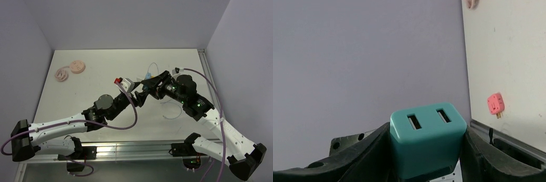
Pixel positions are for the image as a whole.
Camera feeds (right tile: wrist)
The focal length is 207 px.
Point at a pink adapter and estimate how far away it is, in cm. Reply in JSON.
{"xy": [495, 104], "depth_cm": 62.5}
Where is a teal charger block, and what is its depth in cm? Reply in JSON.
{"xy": [424, 138], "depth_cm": 10.5}
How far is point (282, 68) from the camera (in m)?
0.675
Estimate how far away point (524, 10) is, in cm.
46.8
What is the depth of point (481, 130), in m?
0.774
